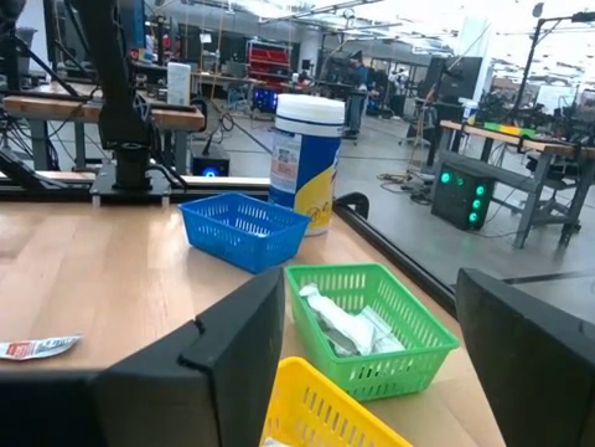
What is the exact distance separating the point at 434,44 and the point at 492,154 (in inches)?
58.85

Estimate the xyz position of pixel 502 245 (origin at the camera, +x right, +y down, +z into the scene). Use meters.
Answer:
(1.440, 0.152, 2.718)

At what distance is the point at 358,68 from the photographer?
4.196 m

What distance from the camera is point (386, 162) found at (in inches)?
160.50

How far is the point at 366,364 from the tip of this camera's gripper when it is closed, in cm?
23.3

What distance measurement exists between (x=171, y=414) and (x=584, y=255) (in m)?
3.393

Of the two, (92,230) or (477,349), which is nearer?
(477,349)

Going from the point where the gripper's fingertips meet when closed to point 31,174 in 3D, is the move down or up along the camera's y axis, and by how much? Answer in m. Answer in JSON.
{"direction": "up", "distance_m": 0.097}

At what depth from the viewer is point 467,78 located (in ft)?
9.378

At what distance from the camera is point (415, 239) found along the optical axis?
2656 millimetres

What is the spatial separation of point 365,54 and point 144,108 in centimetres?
402.6

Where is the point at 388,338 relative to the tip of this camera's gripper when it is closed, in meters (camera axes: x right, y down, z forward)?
(0.072, 0.095, 0.287)

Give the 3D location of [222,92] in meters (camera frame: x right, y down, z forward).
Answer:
(-0.714, -1.259, 3.943)

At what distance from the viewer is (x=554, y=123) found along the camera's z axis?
9.501ft

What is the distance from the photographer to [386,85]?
4.289 m

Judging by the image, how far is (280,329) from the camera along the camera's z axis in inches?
4.00

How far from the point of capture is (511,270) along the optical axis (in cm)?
236.3

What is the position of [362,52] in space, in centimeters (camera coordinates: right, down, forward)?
(68.6, -178.7, 418.0)

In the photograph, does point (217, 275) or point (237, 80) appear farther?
point (237, 80)

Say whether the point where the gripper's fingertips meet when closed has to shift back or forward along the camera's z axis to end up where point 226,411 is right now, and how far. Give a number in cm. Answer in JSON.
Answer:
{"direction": "back", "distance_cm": 4.0}

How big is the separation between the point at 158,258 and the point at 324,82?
3991mm

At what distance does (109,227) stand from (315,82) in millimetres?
3881

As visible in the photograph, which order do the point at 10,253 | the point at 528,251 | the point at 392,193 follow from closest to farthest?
the point at 10,253 < the point at 528,251 < the point at 392,193

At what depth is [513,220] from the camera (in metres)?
3.277

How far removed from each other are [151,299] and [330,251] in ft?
0.916

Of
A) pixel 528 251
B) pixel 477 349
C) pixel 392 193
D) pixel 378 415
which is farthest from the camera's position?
pixel 392 193

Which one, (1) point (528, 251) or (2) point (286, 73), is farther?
(2) point (286, 73)
